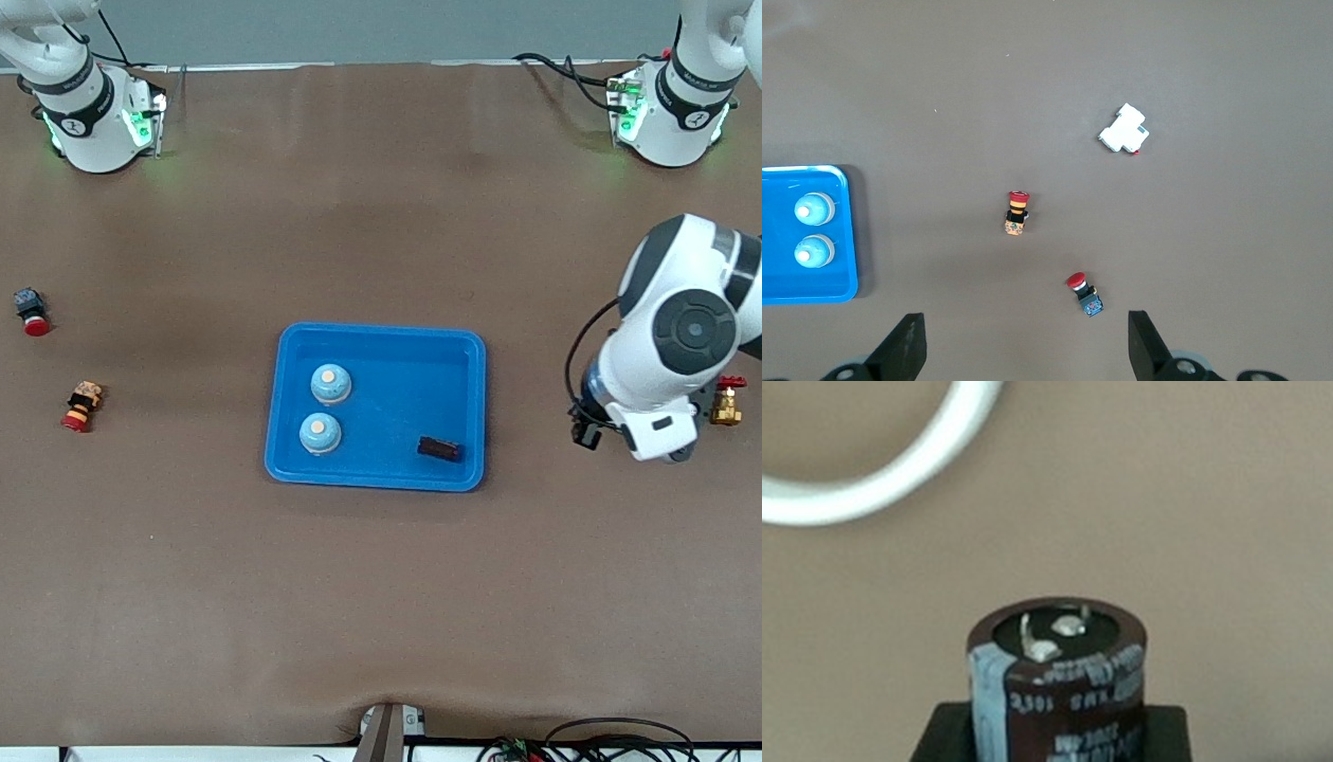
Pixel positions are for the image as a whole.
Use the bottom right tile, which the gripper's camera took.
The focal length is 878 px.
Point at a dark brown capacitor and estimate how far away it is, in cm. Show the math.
Position in the image: (1058, 693)
Endpoints: (977, 756), (1142, 756)
Size in the image = 1142 - 977 = 165 px
True size: about 2.7 cm
Depth = focal length * true size / size in the image = 878 * 2.7 / 165 = 14.4 cm
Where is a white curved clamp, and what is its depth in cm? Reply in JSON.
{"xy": [812, 494], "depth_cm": 32.6}
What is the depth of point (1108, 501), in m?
0.326
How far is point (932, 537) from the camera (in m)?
0.339
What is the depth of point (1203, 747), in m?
0.339
